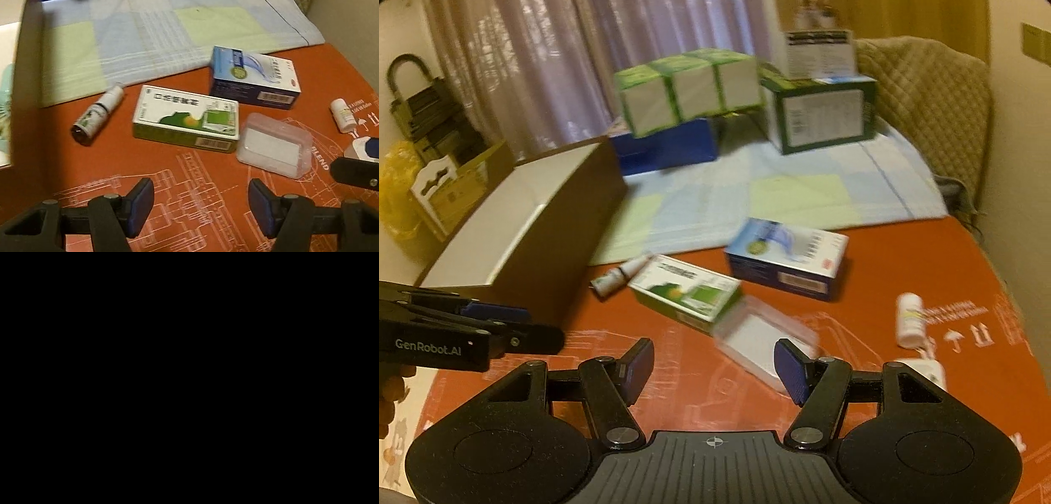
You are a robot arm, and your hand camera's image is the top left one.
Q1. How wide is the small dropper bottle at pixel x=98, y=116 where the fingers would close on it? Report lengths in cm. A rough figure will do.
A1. roughly 3 centimeters

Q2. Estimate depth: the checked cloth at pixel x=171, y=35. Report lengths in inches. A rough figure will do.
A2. roughly 17 inches

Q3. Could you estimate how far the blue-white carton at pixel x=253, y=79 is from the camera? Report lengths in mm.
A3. roughly 354 millimeters

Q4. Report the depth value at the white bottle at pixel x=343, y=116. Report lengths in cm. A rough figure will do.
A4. roughly 37 centimeters

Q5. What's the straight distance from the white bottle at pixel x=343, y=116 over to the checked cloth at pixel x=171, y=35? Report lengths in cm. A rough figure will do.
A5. roughly 29 centimeters

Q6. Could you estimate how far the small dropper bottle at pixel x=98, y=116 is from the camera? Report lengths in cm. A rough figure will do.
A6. roughly 29 centimeters

